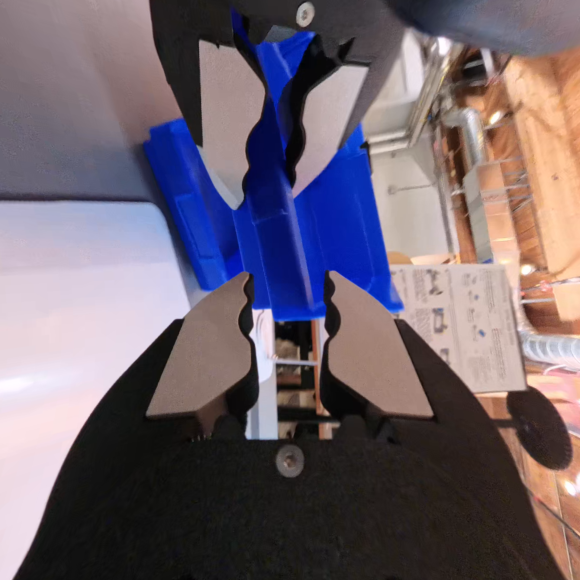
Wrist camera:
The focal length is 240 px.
> The blue bin at 175,194 is how far from the camera?
around 0.264m
> Who's farther from the camera here, pixel 51,504 or pixel 266,110?
pixel 266,110
> Which is nearer to us in this shot, pixel 350,104 or pixel 558,529?
pixel 350,104
> What's the distance to pixel 404,184 from the camera position?
around 4.772m
> How far is pixel 400,495 from where the picture was taken?
around 0.045m
> How far into the scene is pixel 114,227, counting from the camera?
around 0.218m
